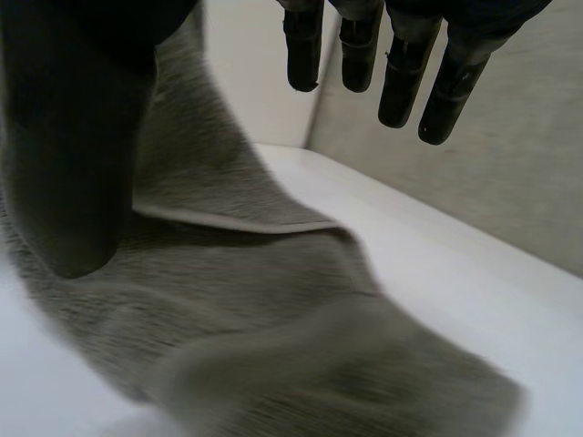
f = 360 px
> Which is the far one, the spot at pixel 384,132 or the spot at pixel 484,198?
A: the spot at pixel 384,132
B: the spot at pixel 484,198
A: the spot at pixel 384,132
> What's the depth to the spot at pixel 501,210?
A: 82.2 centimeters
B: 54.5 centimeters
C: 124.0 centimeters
B: 54.5 centimeters
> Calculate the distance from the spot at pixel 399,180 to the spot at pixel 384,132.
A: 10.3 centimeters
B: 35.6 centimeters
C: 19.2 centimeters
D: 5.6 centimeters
A: 10.3 centimeters
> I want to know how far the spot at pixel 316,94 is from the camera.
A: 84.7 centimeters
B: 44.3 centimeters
A: 84.7 centimeters
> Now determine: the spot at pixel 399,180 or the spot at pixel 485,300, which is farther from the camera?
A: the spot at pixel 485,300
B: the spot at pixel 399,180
B: the spot at pixel 399,180
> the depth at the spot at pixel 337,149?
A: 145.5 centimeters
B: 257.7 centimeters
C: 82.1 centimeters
C: 82.1 centimeters
